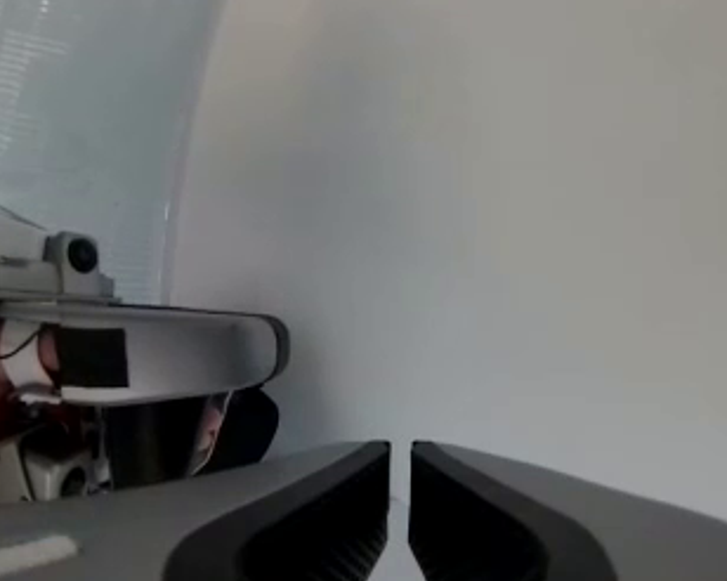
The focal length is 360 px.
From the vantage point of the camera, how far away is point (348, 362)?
2.688 feet

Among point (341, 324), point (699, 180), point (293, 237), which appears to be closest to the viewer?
point (699, 180)

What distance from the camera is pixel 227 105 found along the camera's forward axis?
1.08 meters

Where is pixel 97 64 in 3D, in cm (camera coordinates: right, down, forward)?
(-79.8, -64.2, 81.4)

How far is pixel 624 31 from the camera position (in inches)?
13.95

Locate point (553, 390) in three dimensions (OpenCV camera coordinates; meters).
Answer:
(0.265, 0.145, 0.454)

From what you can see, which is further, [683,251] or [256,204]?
[256,204]

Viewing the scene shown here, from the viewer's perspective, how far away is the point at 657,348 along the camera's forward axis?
0.35m

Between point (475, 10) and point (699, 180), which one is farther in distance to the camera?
point (475, 10)

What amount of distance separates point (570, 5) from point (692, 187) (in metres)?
0.36

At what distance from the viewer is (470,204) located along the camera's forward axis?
0.57 m

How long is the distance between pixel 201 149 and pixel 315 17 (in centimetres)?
56.0

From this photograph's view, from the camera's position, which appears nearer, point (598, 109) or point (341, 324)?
point (598, 109)

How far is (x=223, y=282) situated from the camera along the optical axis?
116.1 centimetres

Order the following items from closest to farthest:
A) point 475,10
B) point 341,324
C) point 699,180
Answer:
1. point 699,180
2. point 475,10
3. point 341,324

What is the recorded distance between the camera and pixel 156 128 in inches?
38.06

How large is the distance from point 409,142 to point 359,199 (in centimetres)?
18.0

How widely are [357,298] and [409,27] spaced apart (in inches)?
25.05

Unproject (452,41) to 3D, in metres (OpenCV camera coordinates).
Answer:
(0.168, -0.496, 0.600)

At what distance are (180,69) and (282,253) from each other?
27.33 inches

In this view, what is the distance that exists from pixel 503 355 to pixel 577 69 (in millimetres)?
453

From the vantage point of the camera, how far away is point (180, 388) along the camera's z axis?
0.12 m

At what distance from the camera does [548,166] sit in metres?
0.46
